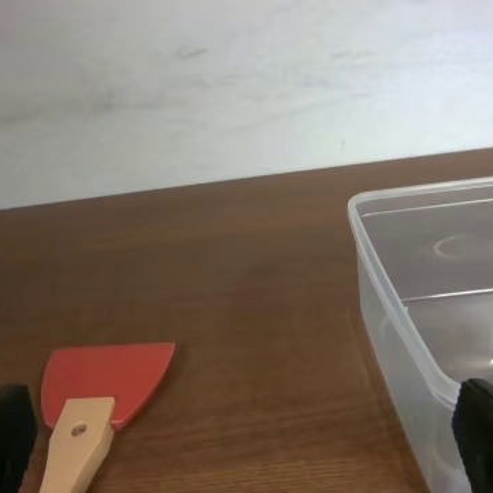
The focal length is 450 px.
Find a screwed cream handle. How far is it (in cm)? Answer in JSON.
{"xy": [84, 432], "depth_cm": 27.7}
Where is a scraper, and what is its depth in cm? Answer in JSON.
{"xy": [102, 378], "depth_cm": 31.2}
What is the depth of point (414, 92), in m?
0.571
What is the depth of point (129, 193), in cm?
62.3
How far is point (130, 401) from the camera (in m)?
0.293
